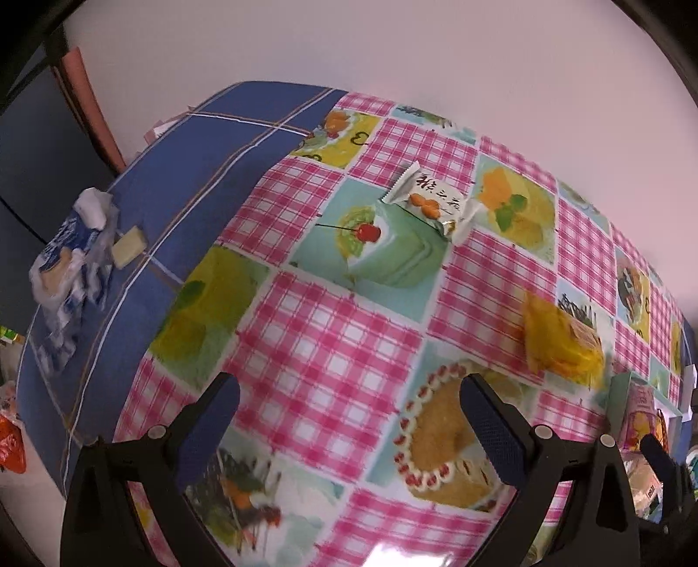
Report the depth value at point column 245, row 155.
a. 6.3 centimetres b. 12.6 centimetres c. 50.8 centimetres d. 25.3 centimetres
d
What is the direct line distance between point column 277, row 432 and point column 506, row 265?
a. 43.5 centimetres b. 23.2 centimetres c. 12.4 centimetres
b
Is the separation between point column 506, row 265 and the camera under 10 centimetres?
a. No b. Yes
a
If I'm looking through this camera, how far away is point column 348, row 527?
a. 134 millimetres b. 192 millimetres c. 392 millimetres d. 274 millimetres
a
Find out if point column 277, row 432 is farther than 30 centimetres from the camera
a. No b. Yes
a
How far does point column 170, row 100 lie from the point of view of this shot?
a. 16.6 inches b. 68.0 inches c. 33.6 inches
a
